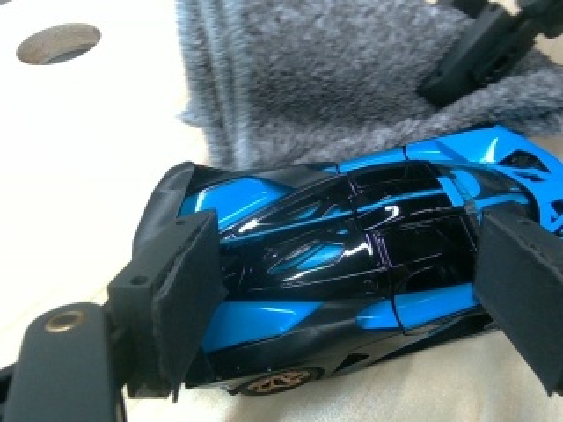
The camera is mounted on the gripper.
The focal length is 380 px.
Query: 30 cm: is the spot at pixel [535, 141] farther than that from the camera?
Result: No
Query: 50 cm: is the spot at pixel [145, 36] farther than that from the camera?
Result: No
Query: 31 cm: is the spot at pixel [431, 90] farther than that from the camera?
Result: No
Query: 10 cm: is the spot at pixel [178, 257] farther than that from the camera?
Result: No
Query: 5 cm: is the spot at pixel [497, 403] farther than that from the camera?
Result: Yes
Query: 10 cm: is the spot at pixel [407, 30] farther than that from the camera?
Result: Yes
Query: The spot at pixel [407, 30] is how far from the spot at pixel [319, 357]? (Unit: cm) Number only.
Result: 11.2
